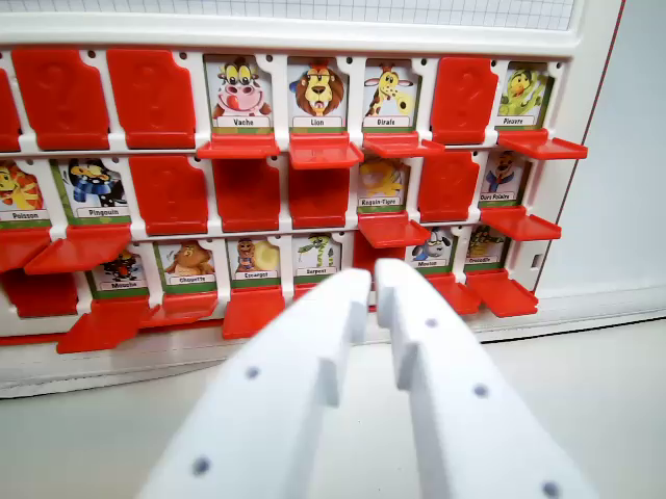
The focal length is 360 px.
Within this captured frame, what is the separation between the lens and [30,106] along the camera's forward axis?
131mm

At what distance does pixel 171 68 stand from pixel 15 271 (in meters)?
0.114

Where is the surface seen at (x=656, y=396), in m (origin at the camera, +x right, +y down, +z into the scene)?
(0.208, 0.104, 0.229)

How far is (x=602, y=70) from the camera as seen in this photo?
0.160 meters

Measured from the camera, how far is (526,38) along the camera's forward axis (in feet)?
0.497

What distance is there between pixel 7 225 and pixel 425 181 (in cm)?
18.6

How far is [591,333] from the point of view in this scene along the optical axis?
0.239m

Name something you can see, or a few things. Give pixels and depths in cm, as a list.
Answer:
- board [312,31]: 13.7 cm
- Serpent card [316,256]: 18.8 cm
- Girafe card [390,97]: 15.9 cm

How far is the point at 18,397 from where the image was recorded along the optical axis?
181mm

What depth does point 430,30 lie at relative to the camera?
14.4 centimetres

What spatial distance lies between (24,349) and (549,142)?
26.8 cm

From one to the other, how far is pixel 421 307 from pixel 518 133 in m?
0.126

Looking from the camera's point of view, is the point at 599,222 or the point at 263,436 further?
the point at 599,222

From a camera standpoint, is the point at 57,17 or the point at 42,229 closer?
the point at 57,17

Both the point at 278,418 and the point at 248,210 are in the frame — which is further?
the point at 248,210

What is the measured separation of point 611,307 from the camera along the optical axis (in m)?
0.233

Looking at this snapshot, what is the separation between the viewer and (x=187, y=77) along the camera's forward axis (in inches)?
5.38

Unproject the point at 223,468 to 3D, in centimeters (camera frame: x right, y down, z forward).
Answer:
(-1.4, 3.0, 4.7)
